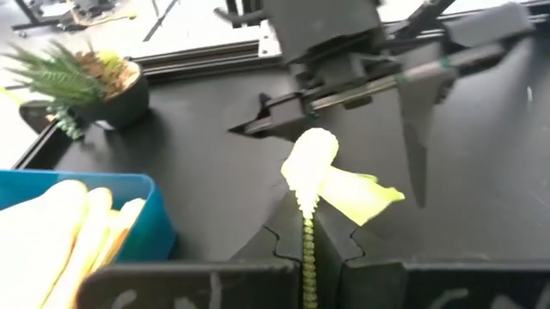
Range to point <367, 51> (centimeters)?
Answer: The depth is 16.8 centimeters.
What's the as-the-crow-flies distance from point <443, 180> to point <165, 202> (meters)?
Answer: roughly 0.272 meters
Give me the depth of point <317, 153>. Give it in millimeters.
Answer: I'd estimate 110 millimeters.
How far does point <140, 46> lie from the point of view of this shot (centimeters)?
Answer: Depth: 54.1 centimeters.
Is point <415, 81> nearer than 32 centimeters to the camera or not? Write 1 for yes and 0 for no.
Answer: 1
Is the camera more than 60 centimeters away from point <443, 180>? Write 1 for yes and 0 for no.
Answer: 0
